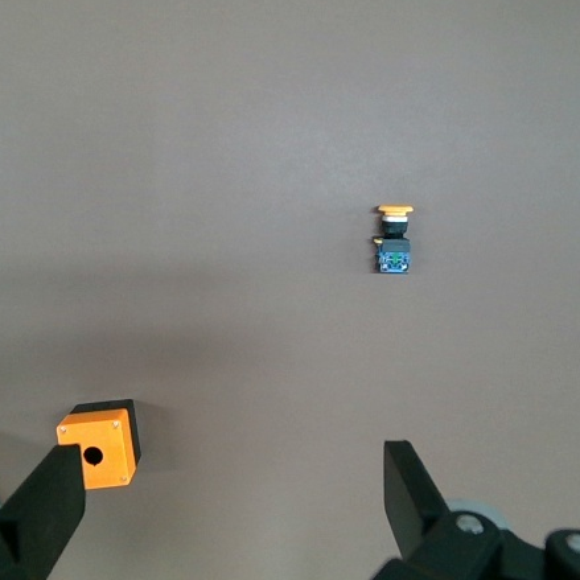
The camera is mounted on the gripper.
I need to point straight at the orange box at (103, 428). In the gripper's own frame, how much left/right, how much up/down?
left: 166 millimetres, down: 166 millimetres
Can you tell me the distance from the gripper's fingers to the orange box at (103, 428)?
449 millimetres
